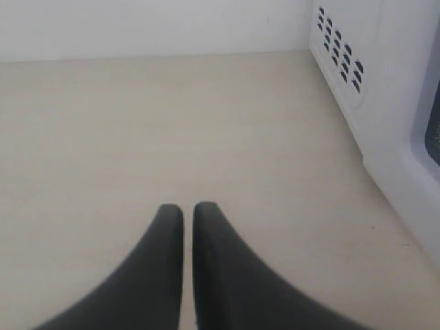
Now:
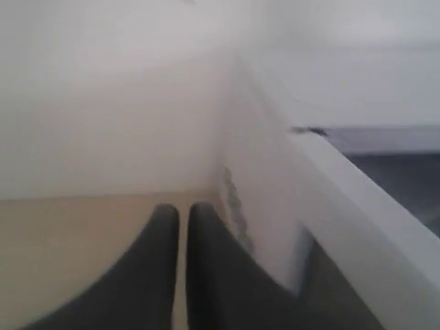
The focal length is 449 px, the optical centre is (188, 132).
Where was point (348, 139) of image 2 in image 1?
out of view
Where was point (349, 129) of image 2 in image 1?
out of view
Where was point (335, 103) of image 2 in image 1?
out of view
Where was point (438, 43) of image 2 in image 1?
out of view
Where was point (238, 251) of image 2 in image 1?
on the gripper
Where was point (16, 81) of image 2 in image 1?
out of view
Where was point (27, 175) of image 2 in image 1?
[89, 18]
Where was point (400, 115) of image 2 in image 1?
out of view
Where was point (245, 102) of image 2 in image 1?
out of view
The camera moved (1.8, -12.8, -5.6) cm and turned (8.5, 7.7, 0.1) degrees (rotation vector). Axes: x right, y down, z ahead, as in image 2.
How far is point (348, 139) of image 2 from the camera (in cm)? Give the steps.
Match in image 1: out of view, so can't triangulate
Depth ~ 36.9 cm
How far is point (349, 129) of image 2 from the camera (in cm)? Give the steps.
Match in image 1: out of view, so can't triangulate
Depth ~ 38.5 cm
